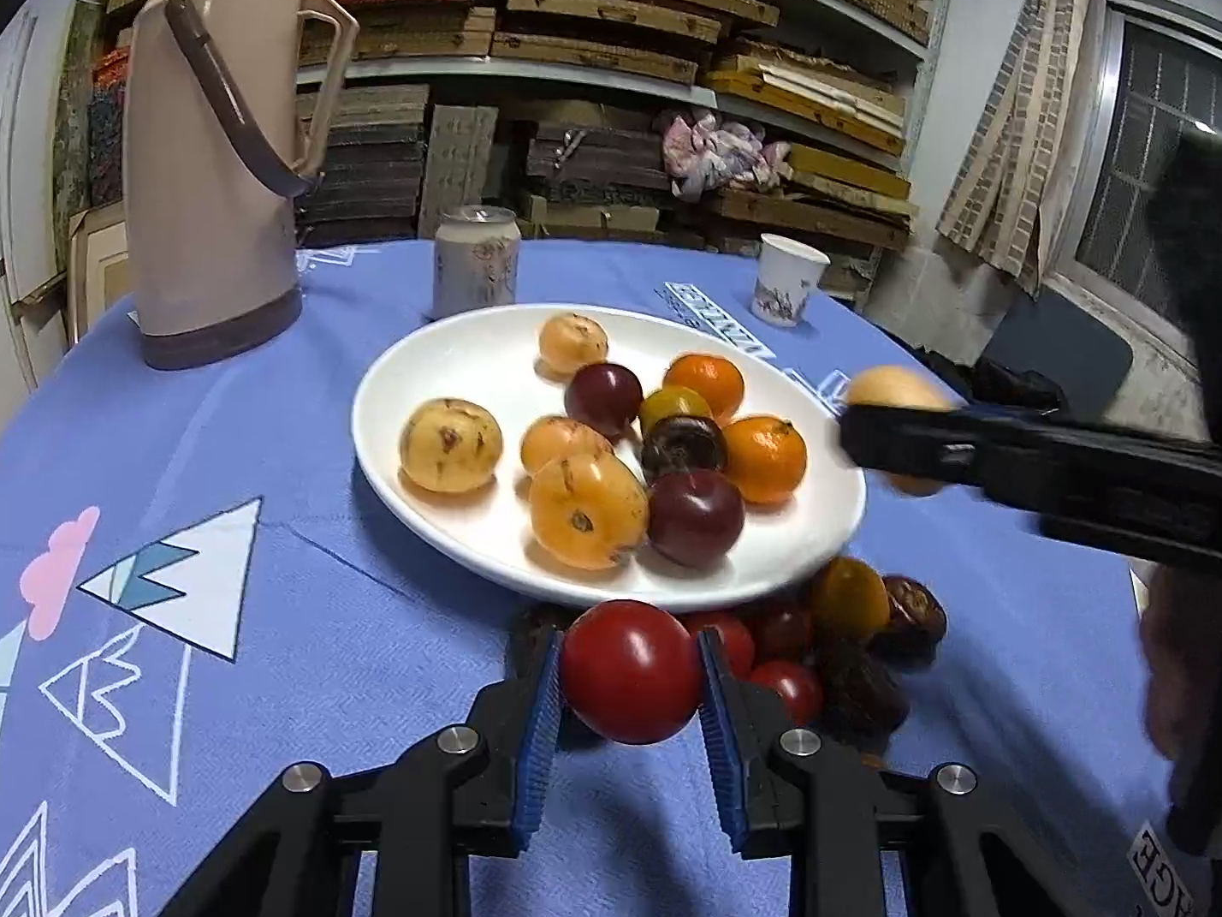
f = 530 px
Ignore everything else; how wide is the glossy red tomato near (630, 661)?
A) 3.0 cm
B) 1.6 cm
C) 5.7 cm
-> A)
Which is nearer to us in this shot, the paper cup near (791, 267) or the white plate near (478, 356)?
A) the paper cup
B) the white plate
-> B)
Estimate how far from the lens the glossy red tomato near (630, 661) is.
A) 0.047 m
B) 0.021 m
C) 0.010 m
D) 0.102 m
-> D)
